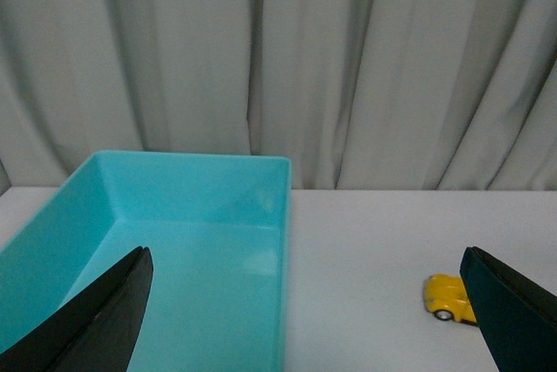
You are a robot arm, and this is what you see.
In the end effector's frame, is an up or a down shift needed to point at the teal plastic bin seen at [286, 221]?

down

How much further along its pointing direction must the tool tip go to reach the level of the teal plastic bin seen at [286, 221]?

212 millimetres

